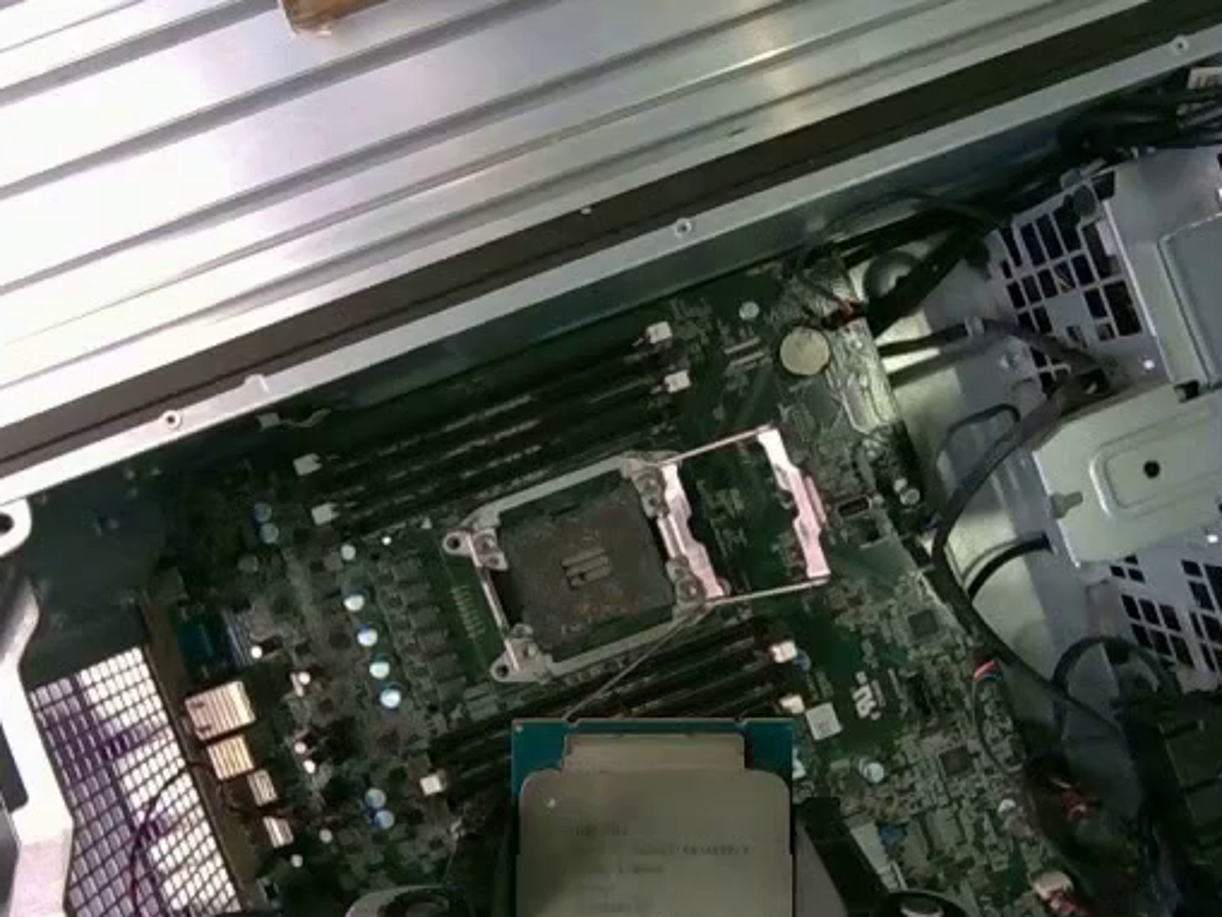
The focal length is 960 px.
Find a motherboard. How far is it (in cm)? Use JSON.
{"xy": [644, 517], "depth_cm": 38.7}
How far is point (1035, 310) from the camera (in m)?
0.385
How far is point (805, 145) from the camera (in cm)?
24.1
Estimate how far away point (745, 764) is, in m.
0.153
